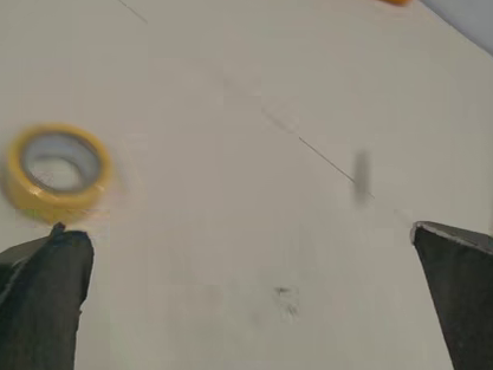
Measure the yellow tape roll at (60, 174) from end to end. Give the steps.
Physical size: about 4.4 cm
Edge pixels: (7, 152), (102, 191)
Apparent size = sqrt((102 - 7)^2 + (191 - 152)^2) = 103 px
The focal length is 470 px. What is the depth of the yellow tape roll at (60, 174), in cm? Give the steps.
Distance = focal length * physical size / apparent size = 470 * 4.4 / 103 = 20.1 cm
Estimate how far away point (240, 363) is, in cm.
21.8
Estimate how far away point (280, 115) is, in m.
0.34
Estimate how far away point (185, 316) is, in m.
0.22
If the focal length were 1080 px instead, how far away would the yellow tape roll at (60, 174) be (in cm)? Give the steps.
Distance = focal length * physical size / apparent size = 1080 * 4.4 / 103 = 46.1 cm
